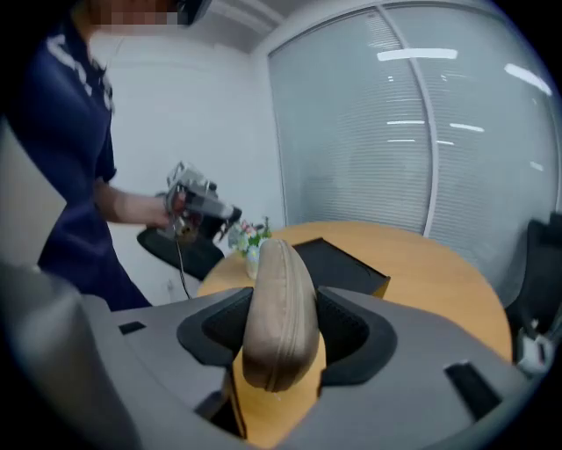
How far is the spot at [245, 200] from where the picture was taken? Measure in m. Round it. 1.17 meters
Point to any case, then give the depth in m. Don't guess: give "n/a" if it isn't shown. [279, 299], 0.09 meters
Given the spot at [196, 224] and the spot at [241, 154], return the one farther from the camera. the spot at [241, 154]
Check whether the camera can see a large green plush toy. no
